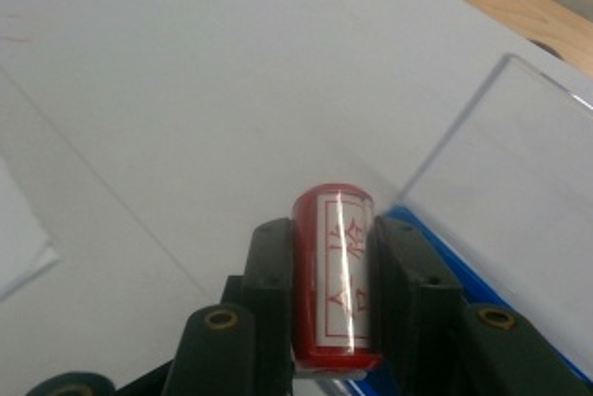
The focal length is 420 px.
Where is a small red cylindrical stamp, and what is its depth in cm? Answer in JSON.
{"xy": [333, 314], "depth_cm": 9.0}
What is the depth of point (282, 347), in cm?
7.7
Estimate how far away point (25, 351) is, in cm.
18.2
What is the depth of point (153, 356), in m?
0.185
